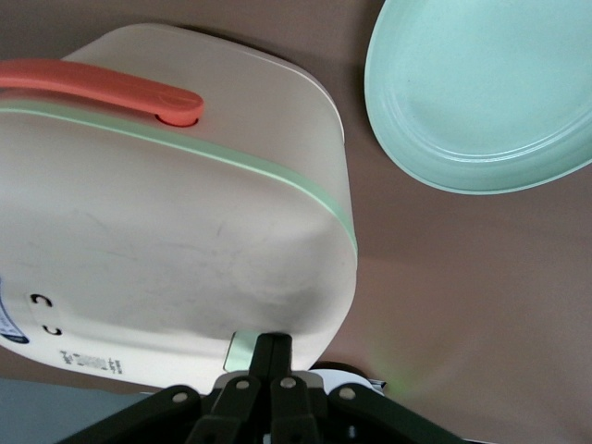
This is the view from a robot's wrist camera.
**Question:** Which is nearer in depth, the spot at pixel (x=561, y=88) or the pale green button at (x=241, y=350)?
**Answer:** the pale green button at (x=241, y=350)

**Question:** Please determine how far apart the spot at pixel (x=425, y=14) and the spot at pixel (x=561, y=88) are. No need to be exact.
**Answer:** 12 centimetres

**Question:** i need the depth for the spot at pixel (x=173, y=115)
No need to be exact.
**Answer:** 13 centimetres

